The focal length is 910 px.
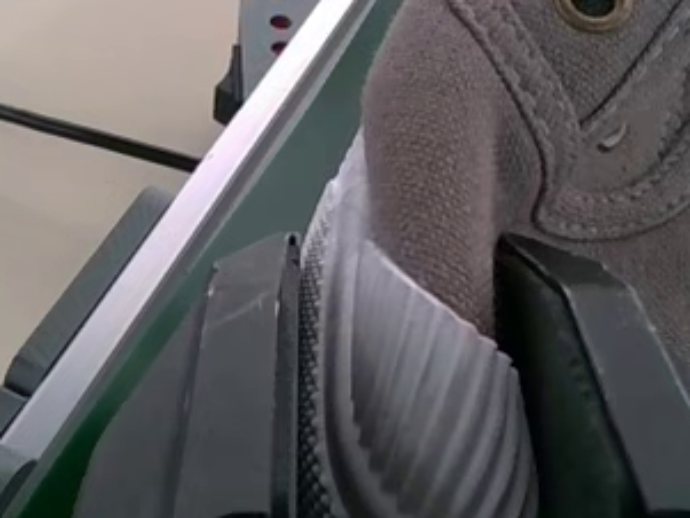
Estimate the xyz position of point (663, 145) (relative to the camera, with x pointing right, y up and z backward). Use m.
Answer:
(0.036, 0.013, -0.103)

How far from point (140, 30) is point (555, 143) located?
0.202m

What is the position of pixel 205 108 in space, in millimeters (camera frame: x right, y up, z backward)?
(-39, 42, -250)

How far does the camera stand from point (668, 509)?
2.42 inches

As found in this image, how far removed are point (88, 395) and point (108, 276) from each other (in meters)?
0.023

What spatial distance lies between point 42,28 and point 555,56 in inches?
8.31

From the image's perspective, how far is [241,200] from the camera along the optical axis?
14.2 cm

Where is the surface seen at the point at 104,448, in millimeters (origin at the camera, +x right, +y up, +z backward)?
(-18, -14, -68)

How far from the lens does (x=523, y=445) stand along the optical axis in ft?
0.254

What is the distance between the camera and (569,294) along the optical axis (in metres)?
0.082

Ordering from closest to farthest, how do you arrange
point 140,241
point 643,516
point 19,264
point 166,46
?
1. point 643,516
2. point 140,241
3. point 19,264
4. point 166,46

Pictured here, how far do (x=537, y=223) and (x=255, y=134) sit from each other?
0.068m

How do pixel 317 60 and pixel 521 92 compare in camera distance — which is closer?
pixel 521 92

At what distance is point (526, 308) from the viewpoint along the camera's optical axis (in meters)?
0.085

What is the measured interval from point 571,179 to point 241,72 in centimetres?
12.4

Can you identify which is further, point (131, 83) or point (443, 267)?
point (131, 83)

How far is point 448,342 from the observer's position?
8.1 centimetres

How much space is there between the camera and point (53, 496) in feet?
0.379

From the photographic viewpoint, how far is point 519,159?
9.7 centimetres

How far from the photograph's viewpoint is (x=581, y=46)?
3.92 inches

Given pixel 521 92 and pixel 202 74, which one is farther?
pixel 202 74

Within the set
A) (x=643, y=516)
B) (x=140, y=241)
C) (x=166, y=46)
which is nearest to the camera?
(x=643, y=516)

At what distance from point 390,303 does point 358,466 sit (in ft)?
0.051
